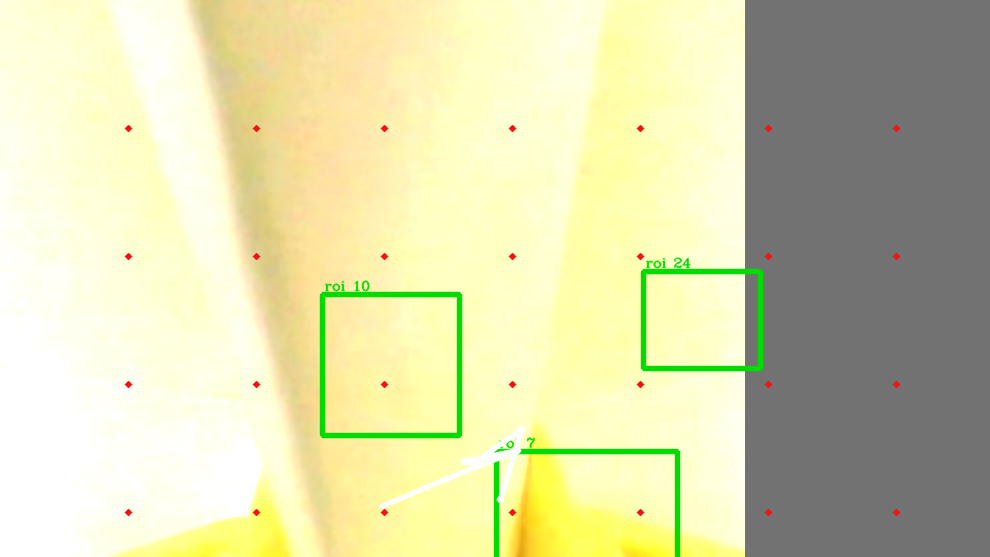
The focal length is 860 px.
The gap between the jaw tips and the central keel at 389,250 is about 1.4 inches.
